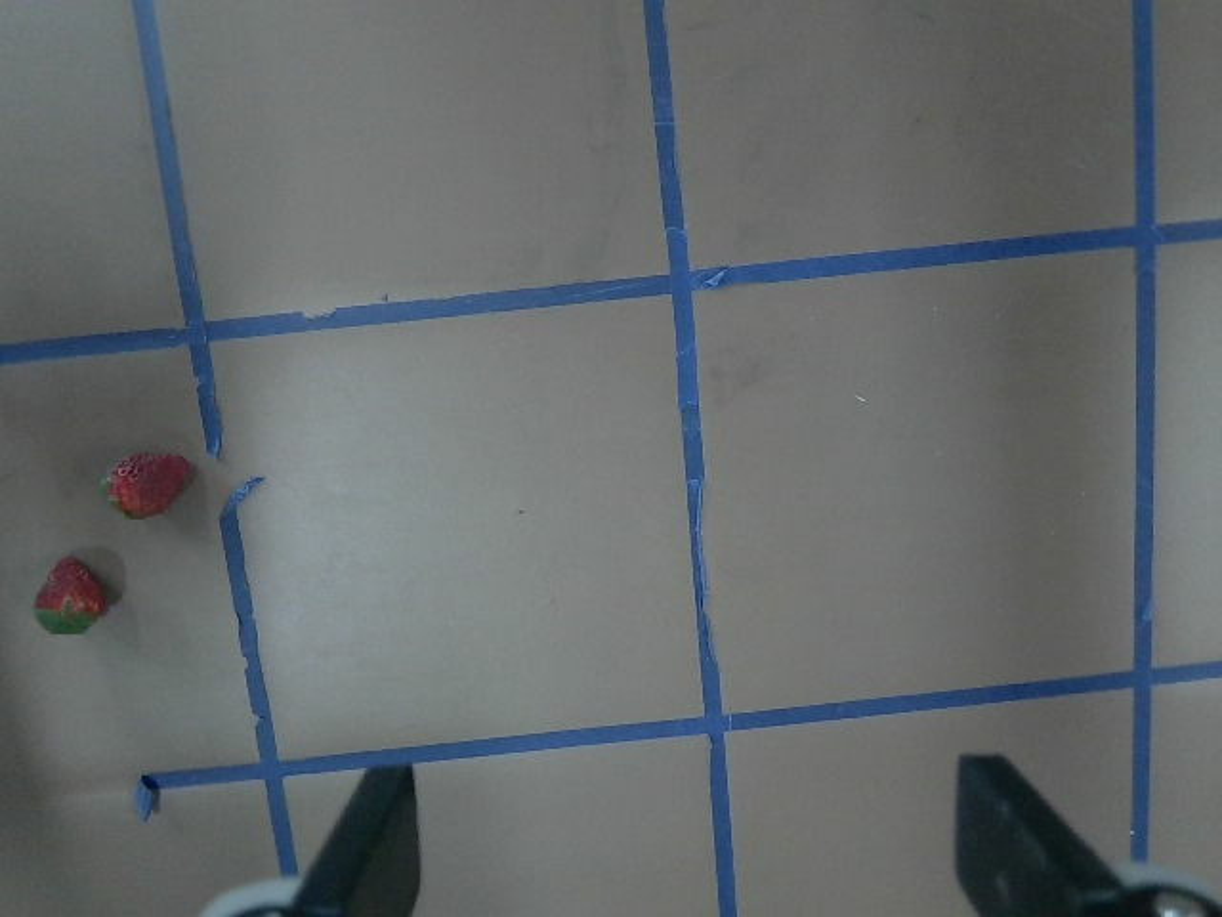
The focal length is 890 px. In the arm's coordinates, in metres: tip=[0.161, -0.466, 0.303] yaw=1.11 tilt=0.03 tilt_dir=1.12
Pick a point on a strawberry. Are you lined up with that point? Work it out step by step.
Strawberry: pixel (146, 482)
Spot straight below the gripper: (628, 511)
Error right in the image ~ -0.235 m
Error up in the image ~ 0.026 m
Image right, in the arm's axes = (cos(yaw), sin(yaw)) = (cos(1.11), sin(1.11)) = (0.445, 0.896)
Image up, in the arm's axes = (-sin(yaw), cos(yaw)) = (-0.896, 0.445)
Move = error right * image right + error up * image up = -0.235 * (0.445, 0.896) + 0.026 * (-0.896, 0.445) = (-0.128, -0.199) m
New position = tip + move = (0.161, -0.466) + (-0.128, -0.199) = (0.033, -0.665) m
Distance to move = sqrt((-0.128)**2 + (-0.199)**2) = 0.237 m
Lined up (within 0.02 m)? 0.237 >= 0.02, so no
